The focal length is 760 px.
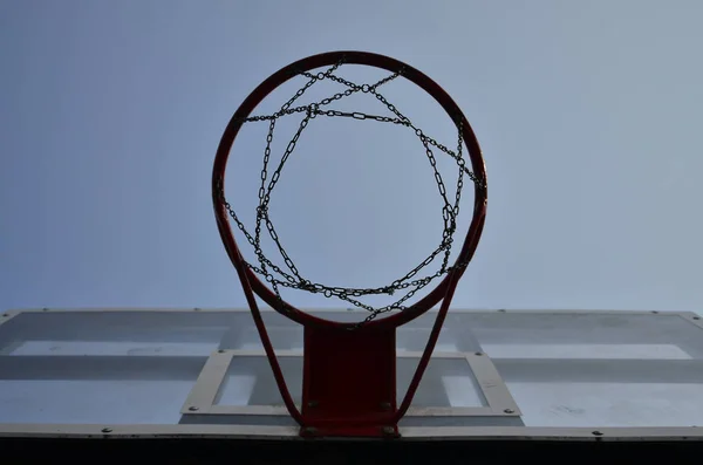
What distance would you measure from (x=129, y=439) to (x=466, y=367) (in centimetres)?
122

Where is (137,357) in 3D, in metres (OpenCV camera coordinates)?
(-0.83, 0.49, 2.95)

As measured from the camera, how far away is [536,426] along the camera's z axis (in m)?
2.38

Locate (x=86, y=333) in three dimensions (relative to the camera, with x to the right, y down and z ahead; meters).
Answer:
(-1.11, 0.42, 3.21)

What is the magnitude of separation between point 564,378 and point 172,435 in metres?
1.42

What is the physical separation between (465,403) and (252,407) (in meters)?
0.71

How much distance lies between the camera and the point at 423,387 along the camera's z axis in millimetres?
2648

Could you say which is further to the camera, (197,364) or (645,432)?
(197,364)

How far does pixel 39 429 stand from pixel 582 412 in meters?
1.74

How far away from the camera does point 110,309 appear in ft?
10.9

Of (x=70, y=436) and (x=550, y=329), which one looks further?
(x=550, y=329)

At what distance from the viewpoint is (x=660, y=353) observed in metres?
3.04

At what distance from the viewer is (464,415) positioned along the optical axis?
96.6 inches

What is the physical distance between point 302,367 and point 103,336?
0.97 m

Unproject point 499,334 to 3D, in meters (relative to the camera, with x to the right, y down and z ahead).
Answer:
(0.62, 0.42, 3.18)

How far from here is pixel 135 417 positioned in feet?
8.03

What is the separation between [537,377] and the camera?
2.81m

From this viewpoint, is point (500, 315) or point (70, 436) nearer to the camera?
point (70, 436)

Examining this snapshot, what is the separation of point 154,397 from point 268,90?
1106 millimetres

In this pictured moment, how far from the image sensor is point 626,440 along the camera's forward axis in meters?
2.31

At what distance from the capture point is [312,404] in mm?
2477
